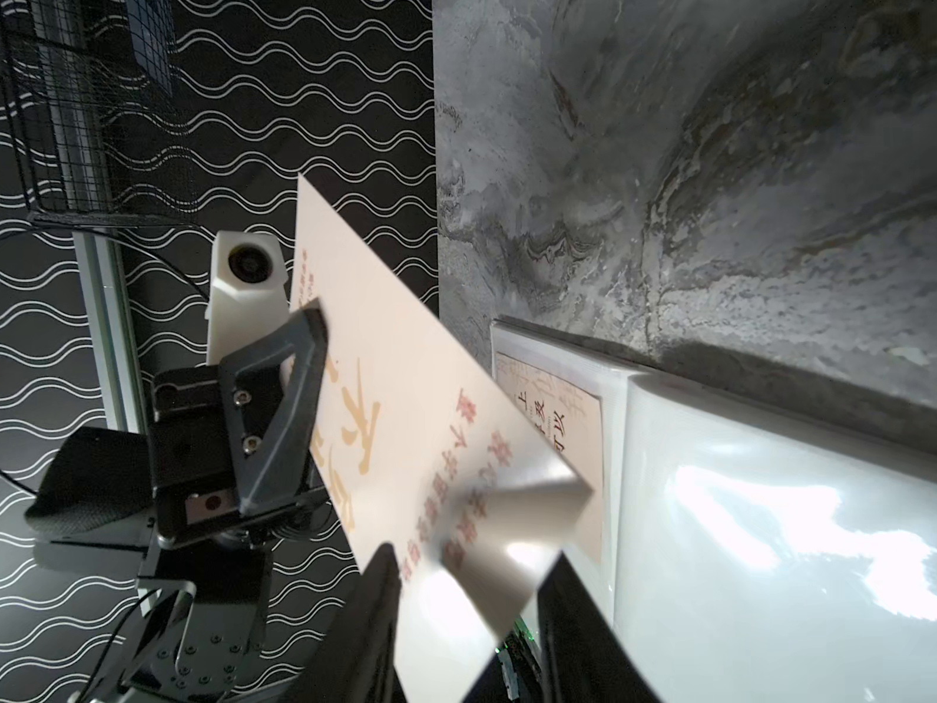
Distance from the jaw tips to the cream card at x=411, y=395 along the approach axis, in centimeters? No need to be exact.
2 centimeters
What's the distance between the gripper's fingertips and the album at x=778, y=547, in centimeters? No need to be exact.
10 centimeters
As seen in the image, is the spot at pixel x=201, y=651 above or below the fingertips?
Below
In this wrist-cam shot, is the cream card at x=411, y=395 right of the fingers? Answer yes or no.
No
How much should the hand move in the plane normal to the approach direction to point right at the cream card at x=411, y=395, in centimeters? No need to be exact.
2 centimeters to the left, 3 centimeters up
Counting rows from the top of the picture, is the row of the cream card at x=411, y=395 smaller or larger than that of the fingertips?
Smaller
